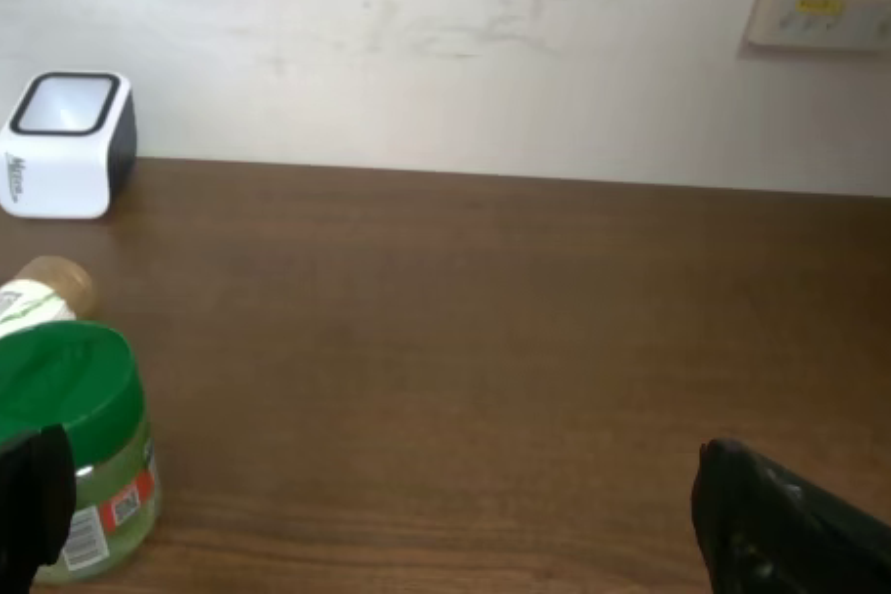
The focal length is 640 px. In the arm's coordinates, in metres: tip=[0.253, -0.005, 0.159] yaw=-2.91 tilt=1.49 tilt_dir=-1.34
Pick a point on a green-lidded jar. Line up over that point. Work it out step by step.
Green-lidded jar: pixel (53, 376)
Going straight down, the gripper lands: below the image
Error right in the image ~ -0.115 m
Error up in the image ~ 0.114 m
Image right, in the arm's axes = (cos(yaw), sin(yaw)) = (cos(-2.91), sin(-2.91)) = (-0.973, -0.230)
Image up, in the arm's axes = (-sin(yaw), cos(yaw)) = (0.230, -0.973)
Move = error right * image right + error up * image up = -0.115 * (-0.973, -0.230) + 0.114 * (0.230, -0.973) = (0.138, -0.084) m
New position = tip + move = (0.253, -0.005) + (0.138, -0.084) = (0.391, -0.089) m
Length of the move = sqrt(0.138**2 + (-0.084)**2) = 0.162 m
Lined up before the move (within 0.02 m)? 0.162 >= 0.02, so no
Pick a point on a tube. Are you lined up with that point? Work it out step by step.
Tube: pixel (49, 292)
Going straight down, the gripper lands: below the image
Error right in the image ~ -0.172 m
Error up in the image ~ 0.222 m
Image right, in the arm's axes = (cos(yaw), sin(yaw)) = (cos(-2.91), sin(-2.91)) = (-0.973, -0.230)
Image up, in the arm's axes = (-sin(yaw), cos(yaw)) = (0.230, -0.973)
Move = error right * image right + error up * image up = -0.172 * (-0.973, -0.230) + 0.222 * (0.230, -0.973) = (0.218, -0.176) m
New position = tip + move = (0.253, -0.005) + (0.218, -0.176) = (0.471, -0.181) m
Length of the move = sqrt(0.218**2 + (-0.176)**2) = 0.280 m
Lined up (within 0.02 m)? 0.280 >= 0.02, so no
